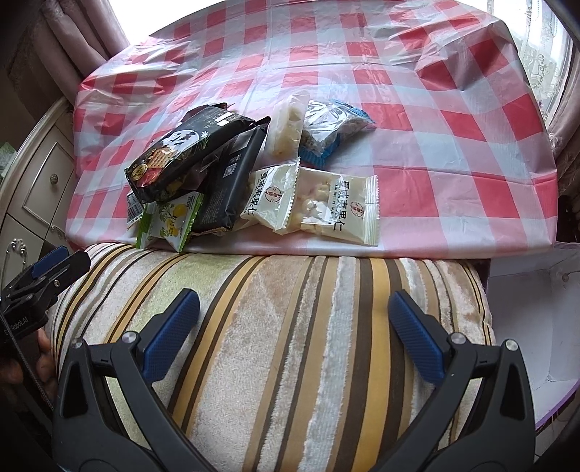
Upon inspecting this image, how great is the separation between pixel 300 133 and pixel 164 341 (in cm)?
17.7

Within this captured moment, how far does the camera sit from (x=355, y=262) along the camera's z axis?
14.3 cm

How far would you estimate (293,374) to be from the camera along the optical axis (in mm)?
81

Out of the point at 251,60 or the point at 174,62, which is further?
the point at 174,62

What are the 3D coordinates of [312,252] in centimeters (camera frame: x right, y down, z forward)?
(1.4, 2.0, 16.2)

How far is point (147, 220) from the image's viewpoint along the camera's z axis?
0.190m

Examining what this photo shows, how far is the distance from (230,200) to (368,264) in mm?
110

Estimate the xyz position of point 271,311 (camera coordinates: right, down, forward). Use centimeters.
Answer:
(-1.1, 4.3, 10.7)

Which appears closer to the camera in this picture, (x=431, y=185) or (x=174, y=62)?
(x=431, y=185)

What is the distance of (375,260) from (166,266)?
0.152 metres

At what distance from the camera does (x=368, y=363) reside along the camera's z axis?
80 mm

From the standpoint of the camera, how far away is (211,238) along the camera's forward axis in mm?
183

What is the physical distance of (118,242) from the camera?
205 mm

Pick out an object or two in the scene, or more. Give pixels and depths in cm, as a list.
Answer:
- striped cushion (290, 327): 9.8 cm

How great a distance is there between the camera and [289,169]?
0.177 metres

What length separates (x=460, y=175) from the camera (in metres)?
0.175

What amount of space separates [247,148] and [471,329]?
219 mm
